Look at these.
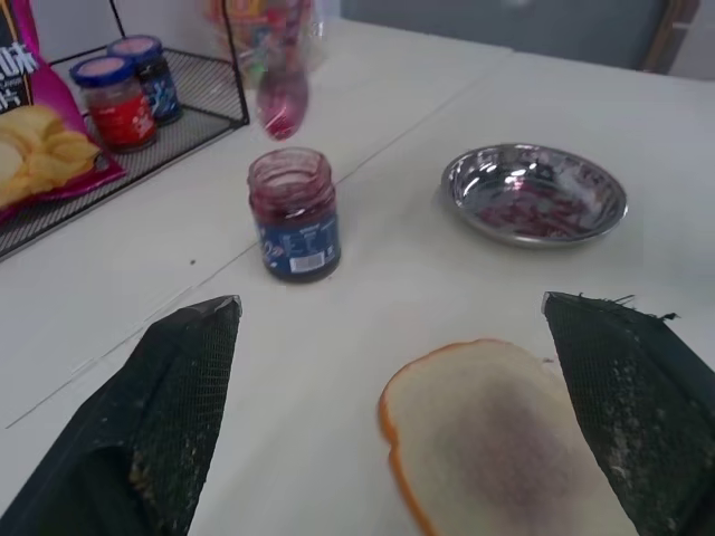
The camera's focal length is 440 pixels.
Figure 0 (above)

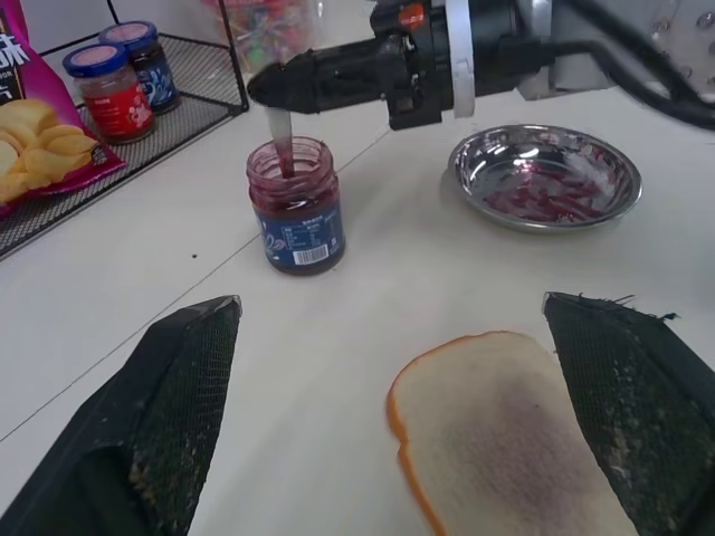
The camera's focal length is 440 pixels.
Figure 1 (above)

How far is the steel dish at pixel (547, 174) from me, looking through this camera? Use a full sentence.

As far as I can tell, the steel dish at pixel (547, 174) is 36.3 cm from the camera.

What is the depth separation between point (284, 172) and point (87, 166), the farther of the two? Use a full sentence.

The extra depth of point (87, 166) over point (284, 172) is 13.6 cm.

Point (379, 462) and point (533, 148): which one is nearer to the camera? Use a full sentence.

Of point (379, 462) and point (533, 148), the lower depth value goes to point (379, 462).

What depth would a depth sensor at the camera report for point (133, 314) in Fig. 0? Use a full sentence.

The depth of point (133, 314) in Fig. 0 is 31.3 cm.

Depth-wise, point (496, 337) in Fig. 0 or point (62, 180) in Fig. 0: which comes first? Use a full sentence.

In the depth comparison of point (496, 337) in Fig. 0 and point (62, 180) in Fig. 0, the closer one is point (496, 337) in Fig. 0.

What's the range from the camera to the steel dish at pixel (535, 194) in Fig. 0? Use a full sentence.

Relative to the camera, the steel dish at pixel (535, 194) in Fig. 0 sits at a depth of 37.5 cm.

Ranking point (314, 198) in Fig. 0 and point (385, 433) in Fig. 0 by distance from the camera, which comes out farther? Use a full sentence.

Between point (385, 433) in Fig. 0 and point (314, 198) in Fig. 0, the one that lies farther from the camera is point (314, 198) in Fig. 0.

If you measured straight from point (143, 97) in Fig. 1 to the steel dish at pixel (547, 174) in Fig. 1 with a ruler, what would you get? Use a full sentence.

The real-world distance between point (143, 97) in Fig. 1 and the steel dish at pixel (547, 174) in Fig. 1 is approximately 41.4 cm.

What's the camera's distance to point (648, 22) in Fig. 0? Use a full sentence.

The range from the camera to point (648, 22) in Fig. 0 is 75.3 cm.

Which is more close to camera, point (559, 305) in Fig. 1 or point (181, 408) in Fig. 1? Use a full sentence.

Weighing point (559, 305) in Fig. 1 against point (181, 408) in Fig. 1 for camera distance, the nearer is point (181, 408) in Fig. 1.

